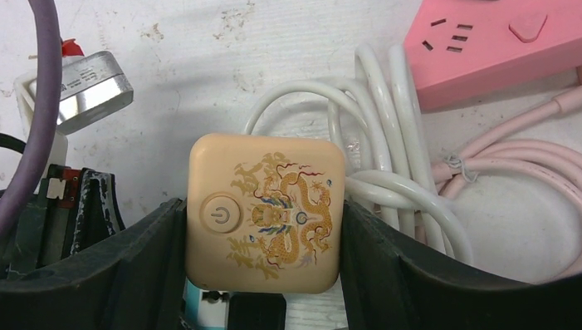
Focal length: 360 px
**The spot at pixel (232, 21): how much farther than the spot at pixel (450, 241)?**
0.109 m

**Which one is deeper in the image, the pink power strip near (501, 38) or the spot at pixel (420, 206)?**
the pink power strip near (501, 38)

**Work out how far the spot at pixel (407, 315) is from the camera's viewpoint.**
0.077 m

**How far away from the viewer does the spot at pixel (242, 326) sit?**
0.222 m

